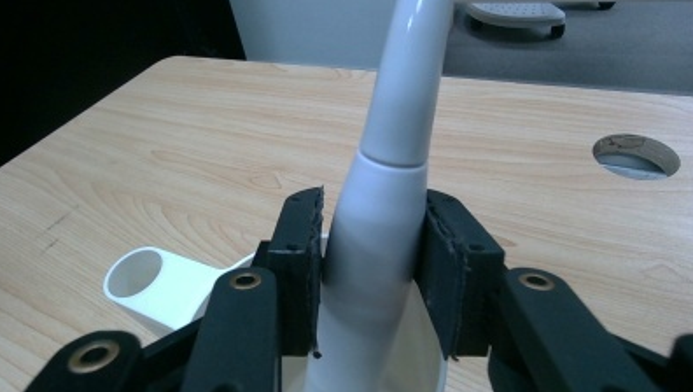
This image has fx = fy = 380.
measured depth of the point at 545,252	0.22 metres.
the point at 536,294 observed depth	0.07 metres.
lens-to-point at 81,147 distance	0.39 metres.
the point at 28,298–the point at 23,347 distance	0.04 metres.
